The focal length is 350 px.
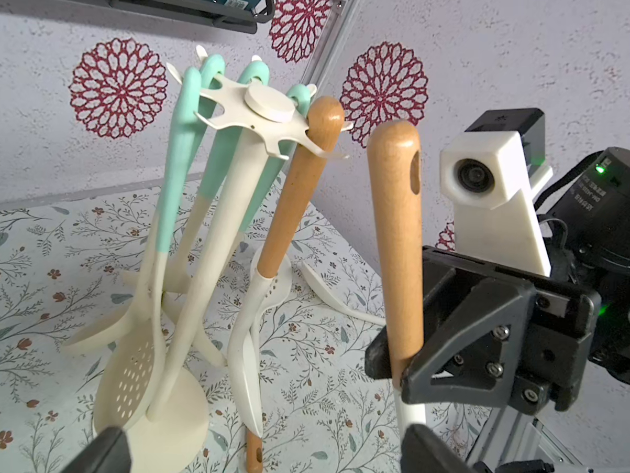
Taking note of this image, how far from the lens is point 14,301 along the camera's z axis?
0.422 metres

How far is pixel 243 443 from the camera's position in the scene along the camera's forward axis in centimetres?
44.4

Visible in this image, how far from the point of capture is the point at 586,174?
0.815ft

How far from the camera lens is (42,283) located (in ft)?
1.491

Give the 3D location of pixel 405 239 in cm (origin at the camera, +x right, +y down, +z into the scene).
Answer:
(3.5, 0.1, 14.7)

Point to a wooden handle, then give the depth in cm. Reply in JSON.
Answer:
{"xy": [395, 238], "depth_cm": 14.8}

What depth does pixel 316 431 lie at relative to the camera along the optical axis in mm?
501

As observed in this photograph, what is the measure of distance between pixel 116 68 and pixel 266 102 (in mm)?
483

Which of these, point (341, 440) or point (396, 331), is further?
point (341, 440)

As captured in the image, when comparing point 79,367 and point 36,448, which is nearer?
point 36,448

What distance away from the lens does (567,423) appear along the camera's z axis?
0.731 m

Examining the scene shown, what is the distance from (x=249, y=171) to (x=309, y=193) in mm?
40

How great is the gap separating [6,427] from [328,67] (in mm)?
840

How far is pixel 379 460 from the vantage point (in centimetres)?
52.0

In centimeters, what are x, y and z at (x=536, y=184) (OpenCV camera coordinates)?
(11.0, -2.4, 19.3)

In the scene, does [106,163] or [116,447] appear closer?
[116,447]

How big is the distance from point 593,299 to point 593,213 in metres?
0.078

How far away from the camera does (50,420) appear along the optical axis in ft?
1.183
